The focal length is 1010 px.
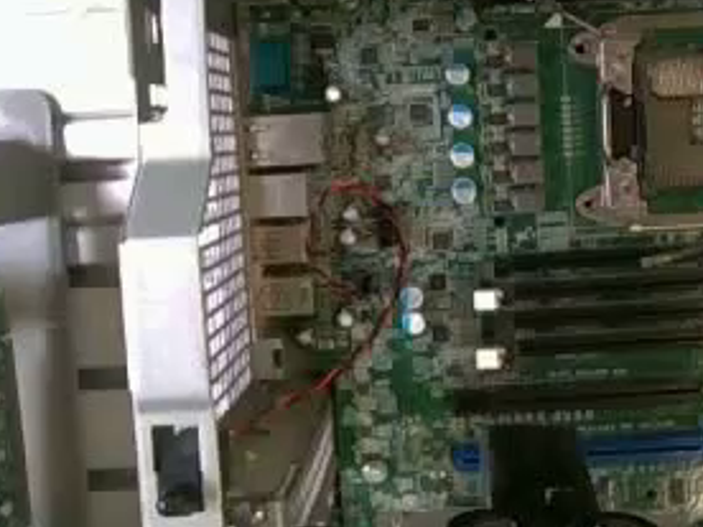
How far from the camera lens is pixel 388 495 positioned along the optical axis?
1.234 feet

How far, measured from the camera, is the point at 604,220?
0.354m

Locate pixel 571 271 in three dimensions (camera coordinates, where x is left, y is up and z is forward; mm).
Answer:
(-79, -3, 356)

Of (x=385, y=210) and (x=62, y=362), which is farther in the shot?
(x=62, y=362)

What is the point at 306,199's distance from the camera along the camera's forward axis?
0.338m

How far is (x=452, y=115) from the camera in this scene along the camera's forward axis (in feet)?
1.150

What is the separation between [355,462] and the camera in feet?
1.235

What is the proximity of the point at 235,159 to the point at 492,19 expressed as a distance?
0.372 ft

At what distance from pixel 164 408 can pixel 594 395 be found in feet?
0.620

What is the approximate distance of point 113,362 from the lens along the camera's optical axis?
0.396 meters

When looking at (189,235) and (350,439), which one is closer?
(189,235)

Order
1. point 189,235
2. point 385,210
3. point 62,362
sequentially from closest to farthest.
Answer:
1. point 189,235
2. point 385,210
3. point 62,362

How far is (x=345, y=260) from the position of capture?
0.363m

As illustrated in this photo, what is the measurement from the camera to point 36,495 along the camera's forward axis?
392mm

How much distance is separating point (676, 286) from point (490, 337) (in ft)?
0.228

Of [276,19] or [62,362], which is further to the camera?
[62,362]

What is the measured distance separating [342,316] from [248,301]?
2.12 inches

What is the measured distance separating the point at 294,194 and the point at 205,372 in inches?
5.09

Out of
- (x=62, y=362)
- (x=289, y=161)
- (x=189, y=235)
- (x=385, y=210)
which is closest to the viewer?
(x=189, y=235)

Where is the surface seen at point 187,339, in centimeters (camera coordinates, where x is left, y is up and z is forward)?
(3.4, -1.6, 21.7)

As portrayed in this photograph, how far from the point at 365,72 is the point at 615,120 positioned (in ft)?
0.299

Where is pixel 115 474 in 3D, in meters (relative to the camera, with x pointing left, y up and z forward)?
(0.089, -0.080, 0.403)

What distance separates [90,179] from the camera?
1.273ft
